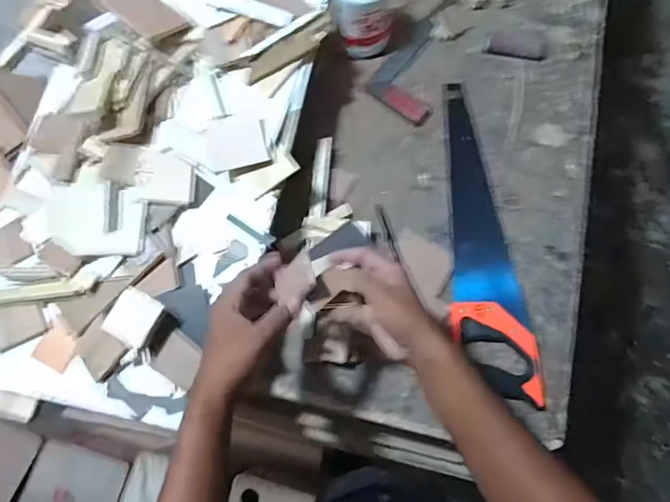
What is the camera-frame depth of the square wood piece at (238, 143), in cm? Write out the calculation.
Opposite edges: (207, 149), (266, 135)
Actual size parallel to the image plane ≈ 8.5 cm
Size in the image = √((266 - 207)² + (149 - 135)²) = 61 px
Focal length ≈ 470 px
Depth = focal length × actual size / size in the image = 470 × 8.5 / 61 = 65.5 cm
